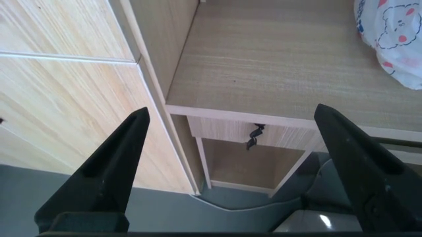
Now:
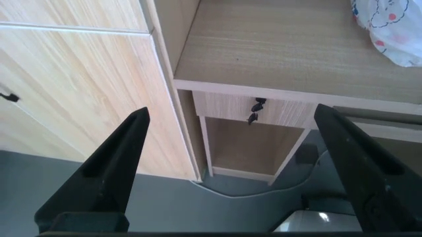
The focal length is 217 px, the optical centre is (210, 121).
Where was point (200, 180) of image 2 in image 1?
[198, 193]
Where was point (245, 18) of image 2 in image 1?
[243, 34]
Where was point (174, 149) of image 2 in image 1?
[169, 167]
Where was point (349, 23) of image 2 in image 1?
[354, 39]
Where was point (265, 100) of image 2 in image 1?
[264, 125]
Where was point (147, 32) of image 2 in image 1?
[133, 61]
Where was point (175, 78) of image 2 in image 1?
[167, 103]
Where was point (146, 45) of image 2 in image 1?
[133, 74]
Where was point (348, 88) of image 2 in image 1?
[354, 114]
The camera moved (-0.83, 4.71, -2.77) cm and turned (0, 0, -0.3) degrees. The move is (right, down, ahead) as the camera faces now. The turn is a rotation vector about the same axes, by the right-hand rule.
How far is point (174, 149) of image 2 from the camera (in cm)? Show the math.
Match in image 1: (169, 167)
Lens distortion: small
With the camera's turn undone = (169, 167) rotated by (0, 0, 0.3) degrees = (169, 167)
Shift in y = 167 − 149 = 18 px
Pixels from centre = 167 − 121 = 46 px
Depth = (focal length × move down − pixels from centre × move ahead) ÷ shift = (217 × 4.71 − 46 × (-2.77)) ÷ 18 = (1022.07 − (-127.42)) ÷ 18 = 1149.49 ÷ 18 = 63.9 cm
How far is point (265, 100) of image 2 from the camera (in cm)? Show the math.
Match in image 1: (264, 125)
Lens distortion: small
With the camera's turn undone = (264, 125) rotated by (0, 0, 0.3) degrees = (264, 125)
Shift in y = 125 − 100 = 25 px
Pixels from centre = 125 − 121 = 4 px
Depth = (focal length × move down − pixels from centre × move ahead) ÷ shift = (217 × 4.71 − 4 × (-2.77)) ÷ 25 = (1022.07 − (-11.08)) ÷ 25 = 1033.15 ÷ 25 = 41.3 cm
